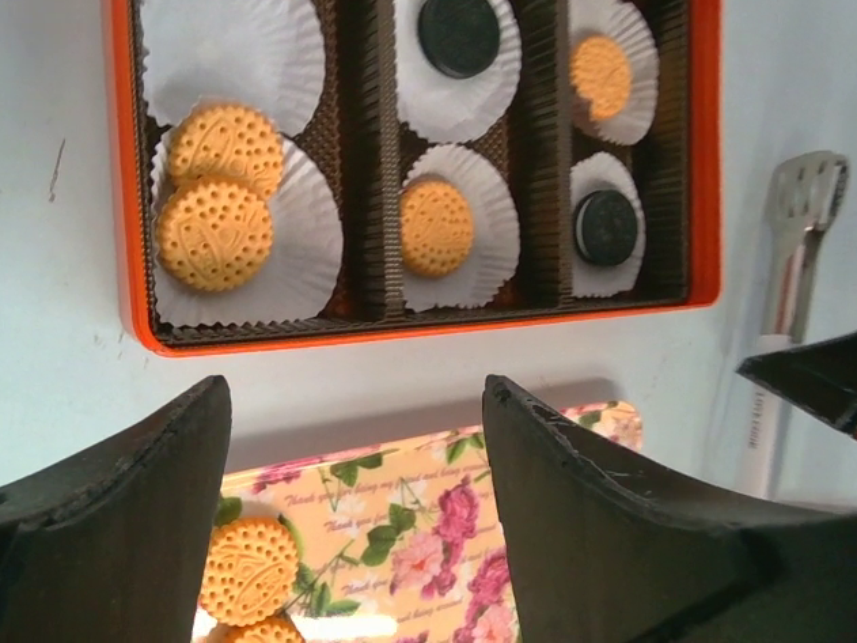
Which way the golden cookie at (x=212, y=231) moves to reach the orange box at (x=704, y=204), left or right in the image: right.
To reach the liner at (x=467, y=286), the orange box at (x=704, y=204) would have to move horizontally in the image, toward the left.
